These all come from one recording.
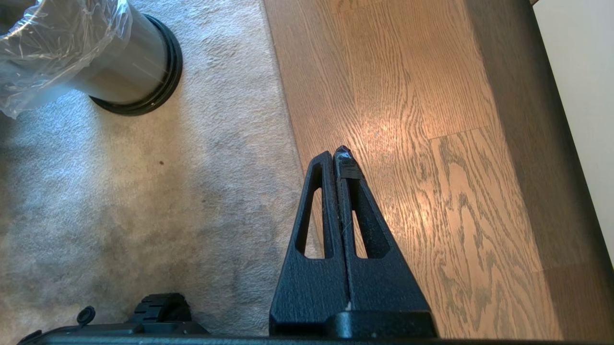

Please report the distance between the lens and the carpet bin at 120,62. Approximately 51.9cm
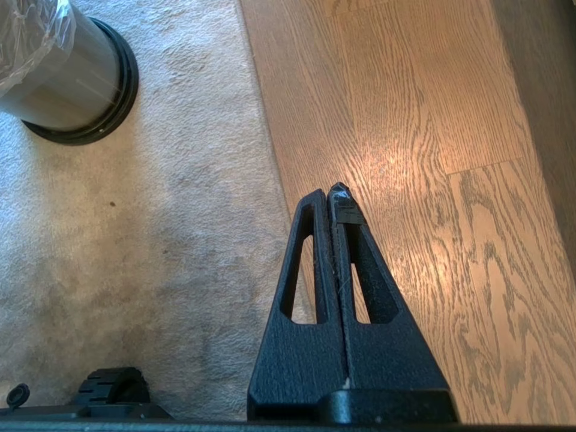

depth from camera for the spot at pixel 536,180 Approximately 62.0cm
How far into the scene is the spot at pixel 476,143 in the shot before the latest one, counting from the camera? Approximately 62.8cm
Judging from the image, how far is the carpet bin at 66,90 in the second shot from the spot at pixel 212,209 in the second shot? Approximately 27.4cm
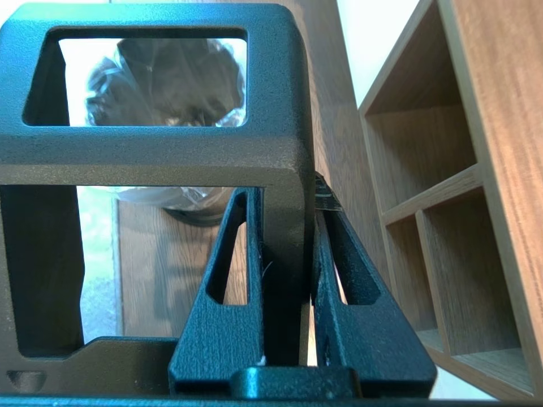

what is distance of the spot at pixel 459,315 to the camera Approximately 41.4cm
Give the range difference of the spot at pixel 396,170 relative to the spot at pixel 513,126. Approximately 26.1cm
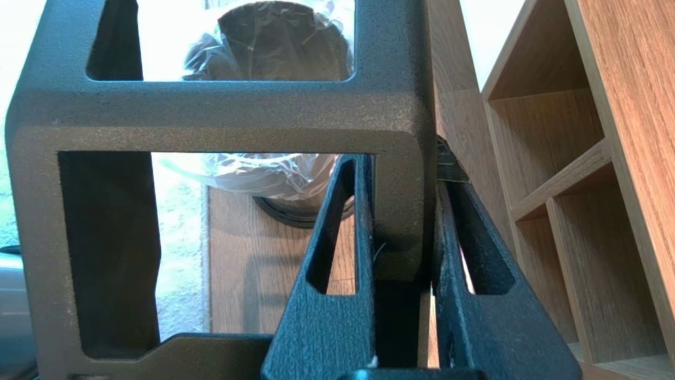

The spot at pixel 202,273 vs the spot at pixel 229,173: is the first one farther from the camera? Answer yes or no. Yes
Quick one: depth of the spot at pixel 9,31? Approximately 86.4cm
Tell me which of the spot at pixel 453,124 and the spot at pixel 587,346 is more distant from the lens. The spot at pixel 453,124
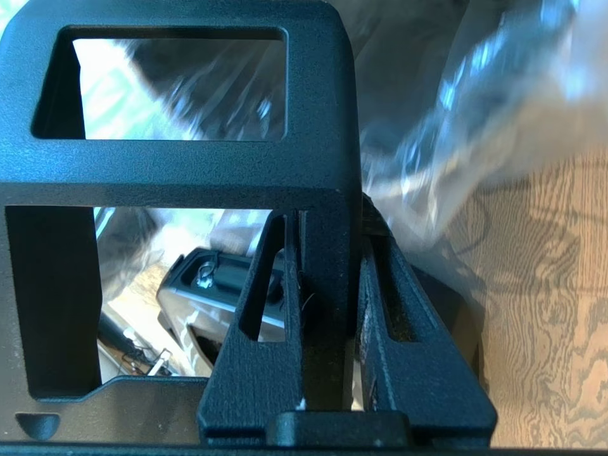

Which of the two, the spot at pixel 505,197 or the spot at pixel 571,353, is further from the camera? The spot at pixel 571,353
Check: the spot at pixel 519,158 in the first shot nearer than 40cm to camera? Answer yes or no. No
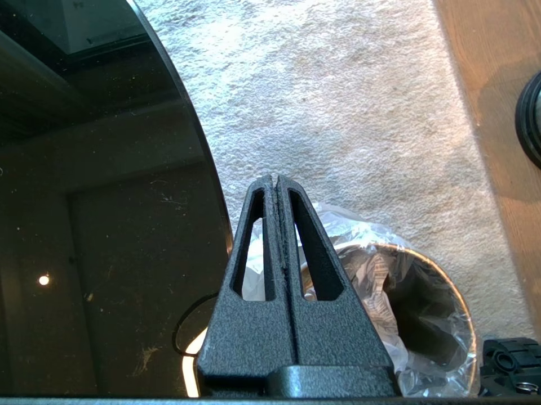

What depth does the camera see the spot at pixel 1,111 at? Approximately 26.8cm
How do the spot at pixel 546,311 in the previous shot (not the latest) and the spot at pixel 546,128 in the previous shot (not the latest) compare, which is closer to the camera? The spot at pixel 546,128 in the previous shot (not the latest)
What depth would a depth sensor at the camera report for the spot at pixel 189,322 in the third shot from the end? Approximately 69.3cm
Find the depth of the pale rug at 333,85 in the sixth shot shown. Approximately 70.2cm
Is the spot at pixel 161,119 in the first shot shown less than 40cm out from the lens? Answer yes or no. No
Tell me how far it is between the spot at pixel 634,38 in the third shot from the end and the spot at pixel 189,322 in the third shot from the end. Approximately 67.9cm
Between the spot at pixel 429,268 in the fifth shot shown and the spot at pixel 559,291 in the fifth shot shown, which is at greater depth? The spot at pixel 429,268 in the fifth shot shown
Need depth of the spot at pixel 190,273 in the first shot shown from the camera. Approximately 65.0cm
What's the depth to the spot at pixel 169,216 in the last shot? Approximately 25.1cm
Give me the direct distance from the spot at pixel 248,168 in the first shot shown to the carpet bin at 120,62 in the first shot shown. Approximately 29.5cm
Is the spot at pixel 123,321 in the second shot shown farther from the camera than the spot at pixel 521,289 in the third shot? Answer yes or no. Yes
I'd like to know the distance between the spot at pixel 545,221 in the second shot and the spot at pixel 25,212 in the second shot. Approximately 89.0cm
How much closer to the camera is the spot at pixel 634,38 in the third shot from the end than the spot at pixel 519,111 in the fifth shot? 8.9cm
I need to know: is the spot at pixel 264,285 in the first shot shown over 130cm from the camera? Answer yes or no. No
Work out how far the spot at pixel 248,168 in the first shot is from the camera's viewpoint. Approximately 65.4cm
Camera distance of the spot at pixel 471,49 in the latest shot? Approximately 70.7cm
